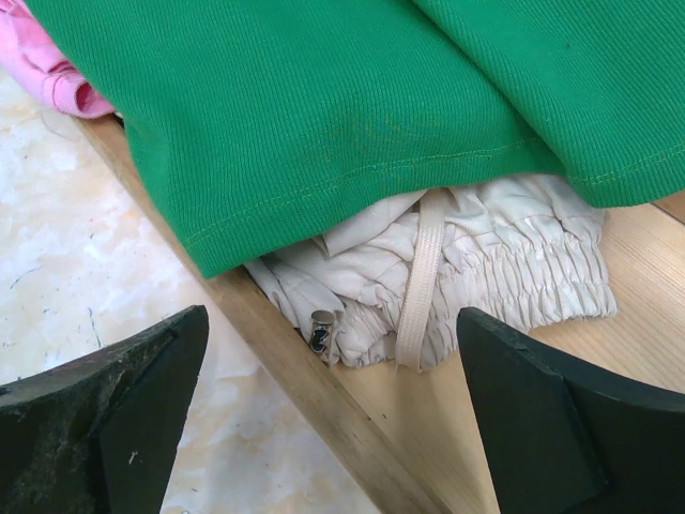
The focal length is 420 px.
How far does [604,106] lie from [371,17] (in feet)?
0.30

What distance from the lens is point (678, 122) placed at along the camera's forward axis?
149mm

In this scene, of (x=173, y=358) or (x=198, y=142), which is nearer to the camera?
(x=173, y=358)

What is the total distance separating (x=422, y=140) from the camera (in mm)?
156

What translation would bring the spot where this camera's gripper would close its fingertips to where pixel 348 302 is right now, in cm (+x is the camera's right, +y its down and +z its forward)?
(0.6, -0.2, 3.2)

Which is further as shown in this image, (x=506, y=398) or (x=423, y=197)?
(x=423, y=197)

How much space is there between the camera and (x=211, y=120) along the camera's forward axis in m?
0.14

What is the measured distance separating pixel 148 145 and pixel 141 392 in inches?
3.75

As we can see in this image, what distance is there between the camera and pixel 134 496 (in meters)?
0.10

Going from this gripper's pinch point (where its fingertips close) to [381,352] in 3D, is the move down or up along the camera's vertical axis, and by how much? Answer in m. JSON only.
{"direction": "down", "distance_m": 0.021}

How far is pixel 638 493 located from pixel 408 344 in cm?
10.6

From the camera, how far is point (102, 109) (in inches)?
7.94

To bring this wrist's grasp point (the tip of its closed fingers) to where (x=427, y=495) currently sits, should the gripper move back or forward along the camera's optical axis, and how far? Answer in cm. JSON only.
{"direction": "back", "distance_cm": 2.1}

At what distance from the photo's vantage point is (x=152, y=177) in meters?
0.15

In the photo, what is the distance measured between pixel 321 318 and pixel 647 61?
15.2 cm

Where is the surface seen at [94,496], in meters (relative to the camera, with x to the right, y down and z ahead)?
(-0.050, 0.047, 0.083)

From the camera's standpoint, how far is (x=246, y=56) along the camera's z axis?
0.15 m

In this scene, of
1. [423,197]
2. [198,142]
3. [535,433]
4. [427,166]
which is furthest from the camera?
[423,197]

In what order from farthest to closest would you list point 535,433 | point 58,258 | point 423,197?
point 58,258 → point 423,197 → point 535,433

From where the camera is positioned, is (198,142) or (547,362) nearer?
(547,362)

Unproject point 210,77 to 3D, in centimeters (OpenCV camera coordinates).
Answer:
(-4.7, -6.5, 14.8)

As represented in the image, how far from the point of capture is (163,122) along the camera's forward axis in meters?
0.15

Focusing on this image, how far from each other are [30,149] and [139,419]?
25.5 cm

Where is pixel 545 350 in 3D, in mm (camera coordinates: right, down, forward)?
(50, 22, 103)

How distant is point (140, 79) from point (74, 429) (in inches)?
5.00

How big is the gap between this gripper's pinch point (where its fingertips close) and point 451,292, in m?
0.06

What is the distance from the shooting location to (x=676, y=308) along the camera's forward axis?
0.701 feet
